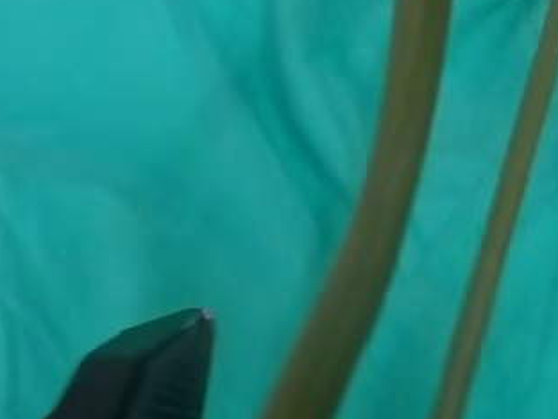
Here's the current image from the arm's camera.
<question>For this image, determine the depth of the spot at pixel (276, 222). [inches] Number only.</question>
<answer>7.8</answer>
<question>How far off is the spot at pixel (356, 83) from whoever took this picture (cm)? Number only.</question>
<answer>22.8</answer>
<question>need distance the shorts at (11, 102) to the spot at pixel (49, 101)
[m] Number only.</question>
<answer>0.010</answer>
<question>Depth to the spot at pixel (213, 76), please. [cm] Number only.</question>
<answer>22.5</answer>
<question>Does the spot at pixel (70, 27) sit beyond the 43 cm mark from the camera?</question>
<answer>No.</answer>
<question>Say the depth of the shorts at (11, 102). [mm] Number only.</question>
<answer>209</answer>
